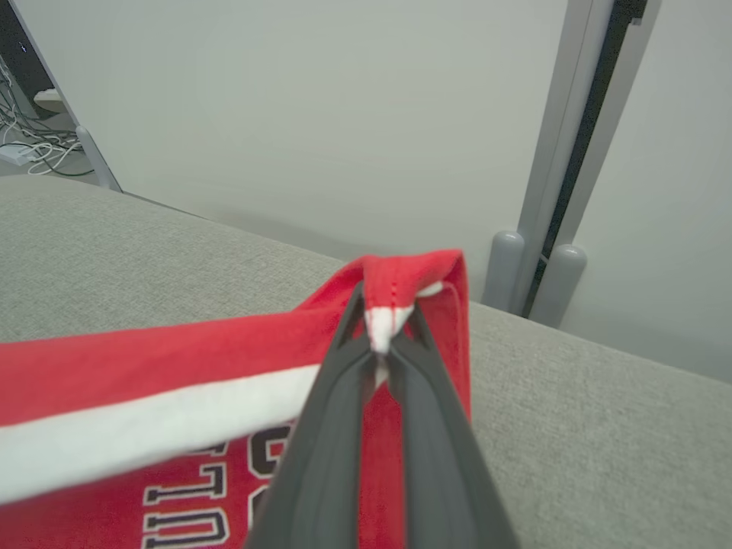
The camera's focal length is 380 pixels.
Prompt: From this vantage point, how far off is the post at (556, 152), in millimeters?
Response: 373 mm, roughly.

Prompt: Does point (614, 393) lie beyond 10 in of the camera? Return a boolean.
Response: False

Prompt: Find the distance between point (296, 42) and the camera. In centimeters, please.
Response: Maybe 43.6 cm.

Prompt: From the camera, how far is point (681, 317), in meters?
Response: Depth: 0.409 m.

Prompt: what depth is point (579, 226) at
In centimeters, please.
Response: Depth: 40.7 cm.

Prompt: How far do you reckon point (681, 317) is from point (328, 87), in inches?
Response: About 19.7 in apart.

